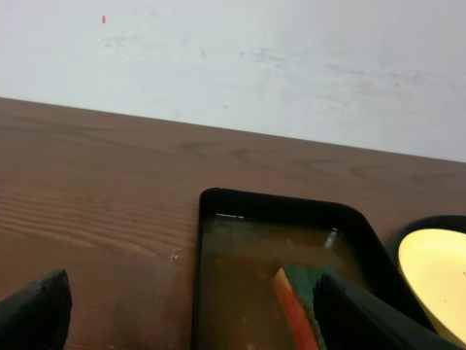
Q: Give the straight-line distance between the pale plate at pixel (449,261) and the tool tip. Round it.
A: about 39 cm
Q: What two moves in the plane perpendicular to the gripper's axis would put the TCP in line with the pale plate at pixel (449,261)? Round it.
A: right: 29 cm / down: 17 cm
